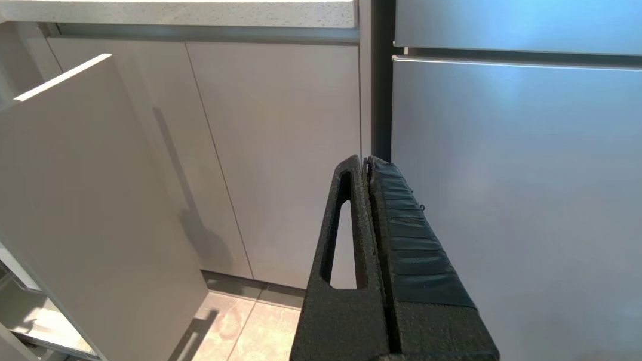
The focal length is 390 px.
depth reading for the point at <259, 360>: 37.3 in
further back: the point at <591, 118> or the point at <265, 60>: the point at <265, 60>
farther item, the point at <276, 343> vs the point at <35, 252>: the point at <276, 343>
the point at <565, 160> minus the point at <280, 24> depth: -3.0 in
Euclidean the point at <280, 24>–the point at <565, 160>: 17.5 in
